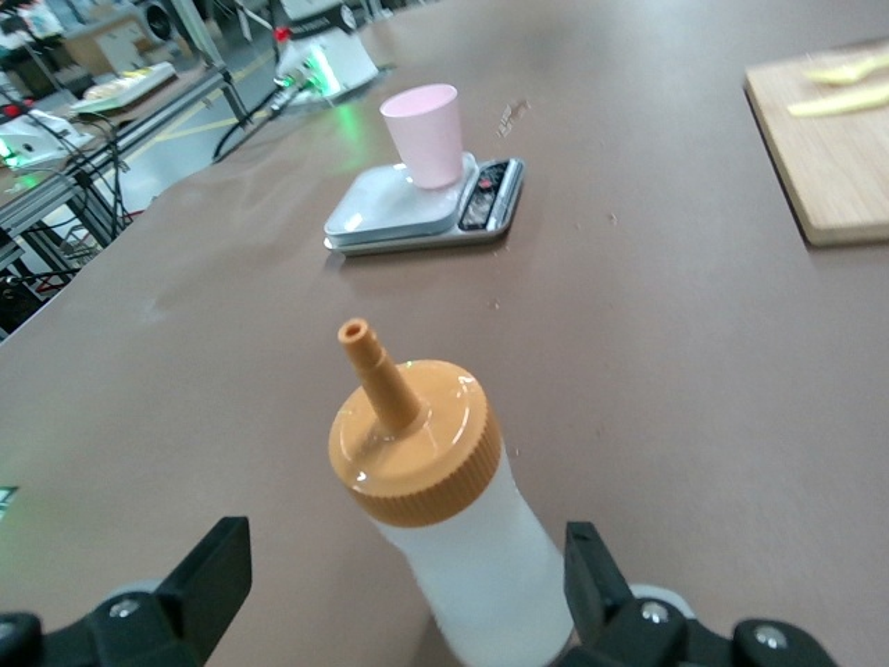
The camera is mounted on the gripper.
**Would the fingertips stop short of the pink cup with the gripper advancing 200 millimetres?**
Yes

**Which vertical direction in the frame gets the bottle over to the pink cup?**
Up

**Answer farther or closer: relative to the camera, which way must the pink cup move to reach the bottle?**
Closer

